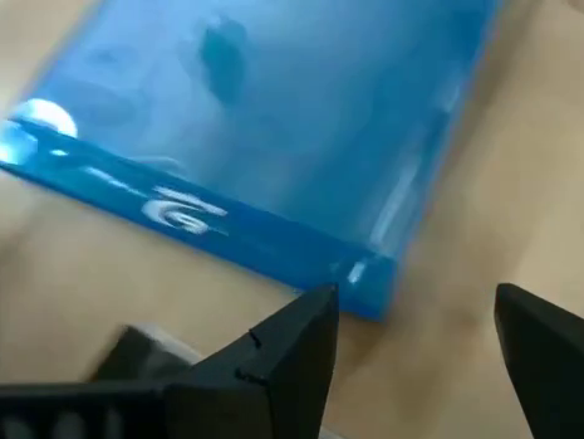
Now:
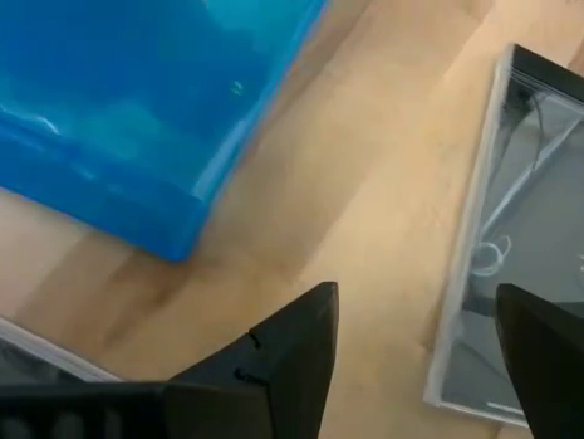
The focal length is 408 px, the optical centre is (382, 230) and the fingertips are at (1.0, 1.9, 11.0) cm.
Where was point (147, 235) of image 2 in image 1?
[338, 292]
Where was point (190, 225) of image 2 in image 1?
[379, 281]
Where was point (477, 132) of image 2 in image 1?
out of view
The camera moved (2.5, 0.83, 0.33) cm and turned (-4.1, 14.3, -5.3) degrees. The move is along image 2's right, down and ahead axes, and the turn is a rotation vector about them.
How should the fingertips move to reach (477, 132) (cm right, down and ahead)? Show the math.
Same point in image 1: out of view, so can't triangulate
Estimated depth ≈ 16.2 cm
Right of the camera = (x - centre x) * depth / focal length = (477 - 382) * 16.2 / 408 = 3.8 cm
Down from the camera = (y - centre y) * depth / focal length = (132 - 230) * 16.2 / 408 = -3.9 cm
From the fingertips = (right, down, depth) - fingertips = (3.8, -3.9, 16.2) - (1.0, 1.9, 11.0) = (2.8, -5.8, 5.2) cm
Between the fingers? no
